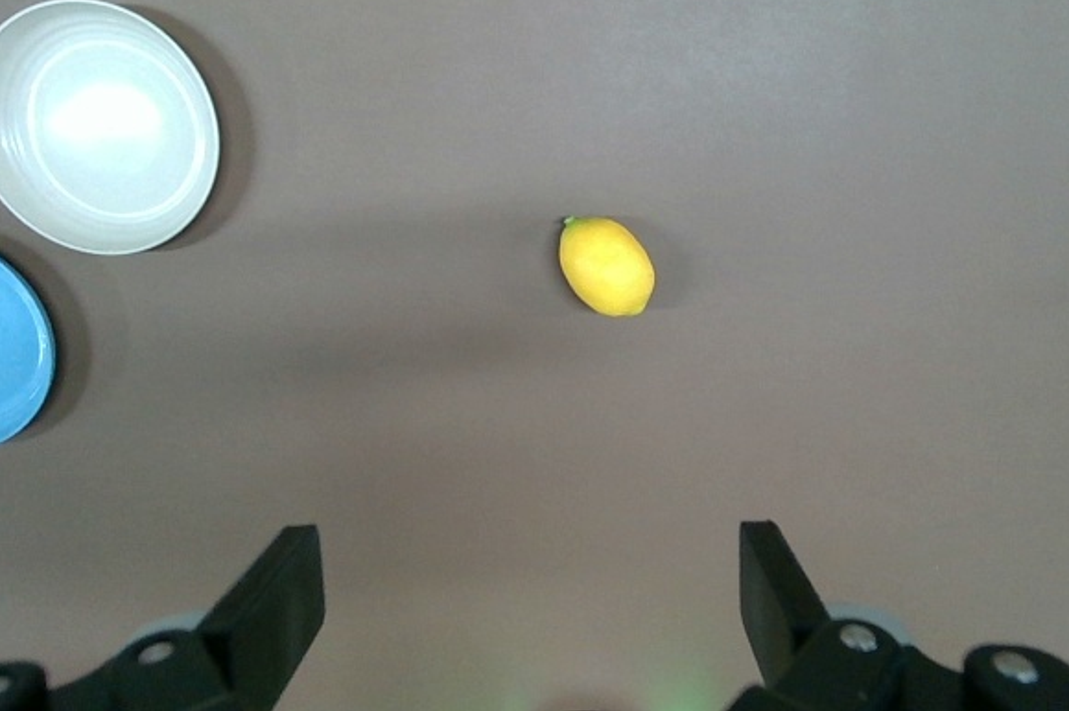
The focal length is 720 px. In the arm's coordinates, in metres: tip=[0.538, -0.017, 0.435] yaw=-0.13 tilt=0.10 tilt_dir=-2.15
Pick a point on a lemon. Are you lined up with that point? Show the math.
Lemon: at (605, 262)
Where the gripper would land: (581, 250)
Gap right in the picture: about 0.018 m
Gap up in the picture: about -0.008 m
Picture right, in the arm's axes = (cos(yaw), sin(yaw)) = (cos(-0.13), sin(-0.13)) = (0.992, -0.130)
Picture up, in the arm's axes = (-sin(yaw), cos(yaw)) = (0.130, 0.992)
Move = gap right * picture right + gap up * picture up = 0.018 * (0.992, -0.130) + (-0.008) * (0.130, 0.992) = (0.017, -0.010) m
Target = tip + move = (0.538, -0.017) + (0.017, -0.010) = (0.555, -0.027) m
Distance to move = sqrt(0.017^2 + (-0.010)^2) = 0.01972 m
Lined up (within 0.02 m)? 0.01972 < 0.02, so yes
